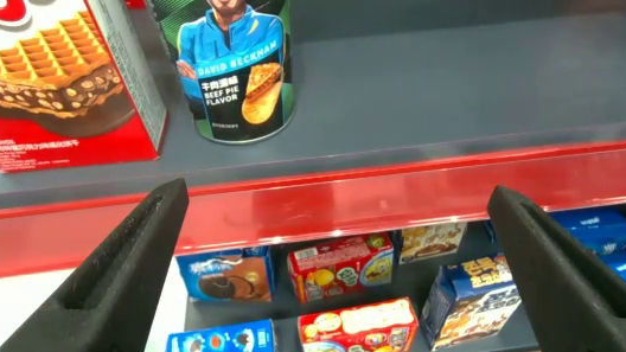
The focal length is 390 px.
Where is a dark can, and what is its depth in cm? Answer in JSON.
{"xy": [227, 34], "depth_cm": 18.7}
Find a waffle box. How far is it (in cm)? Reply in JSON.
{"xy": [42, 87], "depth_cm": 18.8}
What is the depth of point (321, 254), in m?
0.566
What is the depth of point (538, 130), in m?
0.228
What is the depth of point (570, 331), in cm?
8.6
